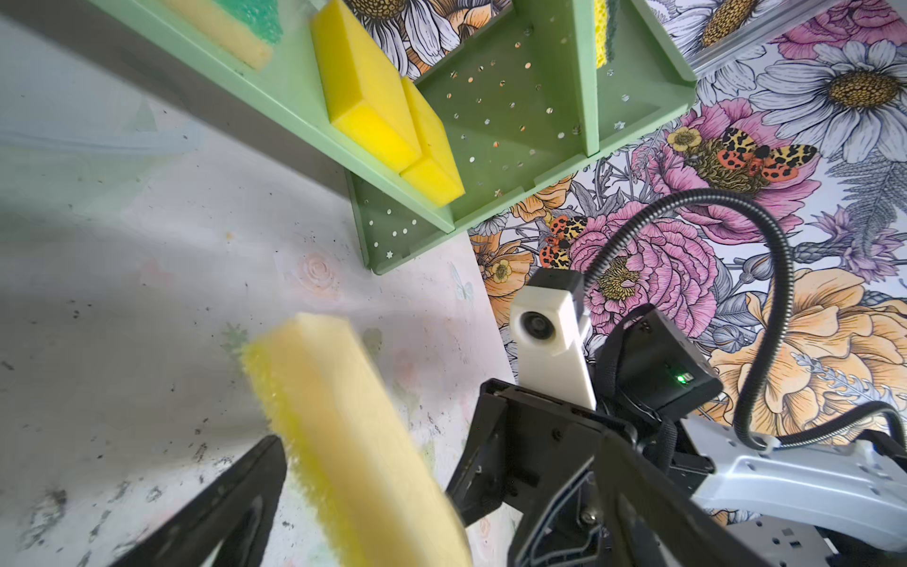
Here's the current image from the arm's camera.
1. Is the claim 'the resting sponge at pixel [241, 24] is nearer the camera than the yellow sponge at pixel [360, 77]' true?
Yes
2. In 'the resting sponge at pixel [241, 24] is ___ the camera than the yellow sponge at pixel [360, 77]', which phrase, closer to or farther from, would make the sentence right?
Closer to
